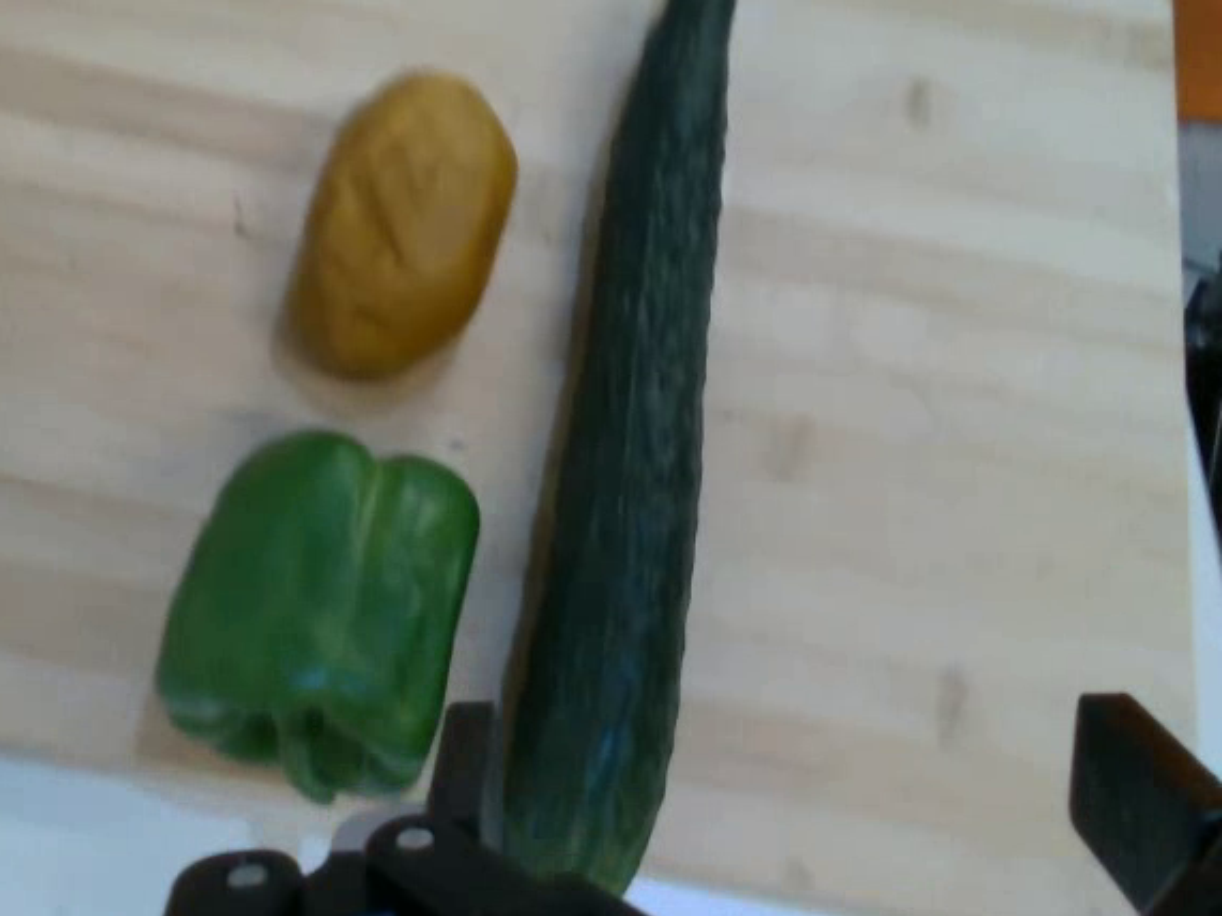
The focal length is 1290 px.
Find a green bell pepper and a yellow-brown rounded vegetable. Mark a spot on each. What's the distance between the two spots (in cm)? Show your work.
Green bell pepper: pixel (315, 608), depth ~ 29.7 cm
Yellow-brown rounded vegetable: pixel (420, 176), depth ~ 34.8 cm
Difference across the image ~ 11.4 cm
Depth difference = 34.8 - 29.7 = 5.1 cm
Distance = sqrt(difference across the image**2 + depth difference**2) = sqrt(11.4**2 + 5.1**2) = 12.5 cm
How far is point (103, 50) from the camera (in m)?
0.420
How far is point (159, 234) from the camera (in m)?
0.397
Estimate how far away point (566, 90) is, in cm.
42.9
